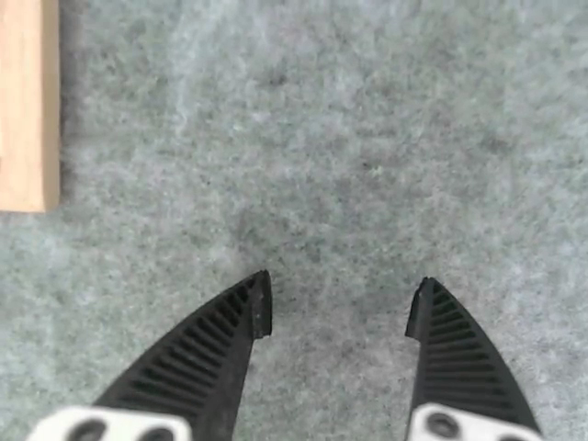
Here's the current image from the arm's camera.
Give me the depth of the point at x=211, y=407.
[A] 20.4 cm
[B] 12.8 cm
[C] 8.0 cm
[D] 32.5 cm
C
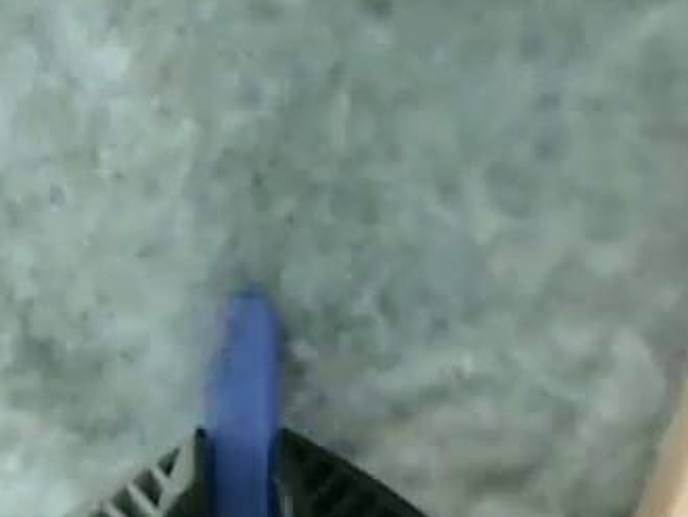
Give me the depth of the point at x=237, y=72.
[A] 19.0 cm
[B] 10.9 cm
B
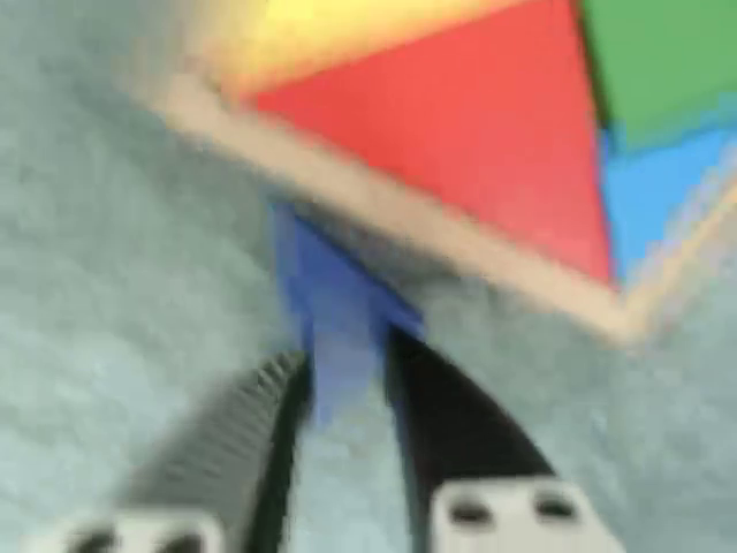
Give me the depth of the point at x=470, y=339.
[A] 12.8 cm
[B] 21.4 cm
A
